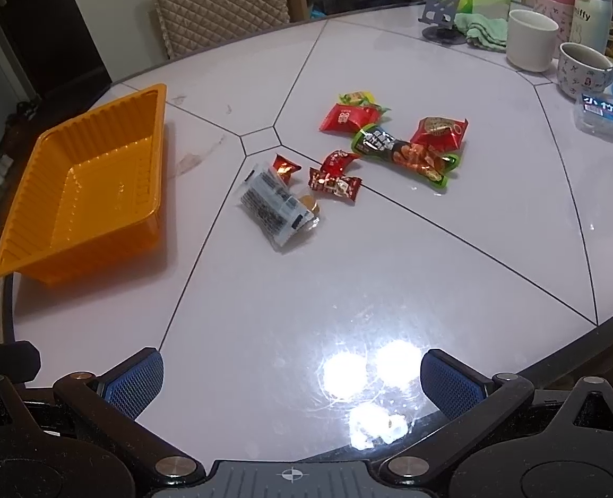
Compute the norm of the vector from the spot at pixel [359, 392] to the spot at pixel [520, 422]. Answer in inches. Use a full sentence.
The estimated distance from the spot at pixel [520, 422] to the spot at pixel [359, 392] is 8.7 inches.
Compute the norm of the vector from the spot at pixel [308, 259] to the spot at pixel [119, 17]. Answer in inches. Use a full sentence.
The estimated distance from the spot at pixel [119, 17] to the spot at pixel [308, 259] is 57.3 inches.
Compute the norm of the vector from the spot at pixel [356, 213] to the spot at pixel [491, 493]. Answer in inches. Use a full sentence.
The estimated distance from the spot at pixel [491, 493] to the spot at pixel [356, 213] is 13.9 inches.
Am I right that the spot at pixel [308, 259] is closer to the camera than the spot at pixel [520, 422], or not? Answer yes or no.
no
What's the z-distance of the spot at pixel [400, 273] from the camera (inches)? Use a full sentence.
In camera coordinates, the spot at pixel [400, 273] has a depth of 13.5 inches.
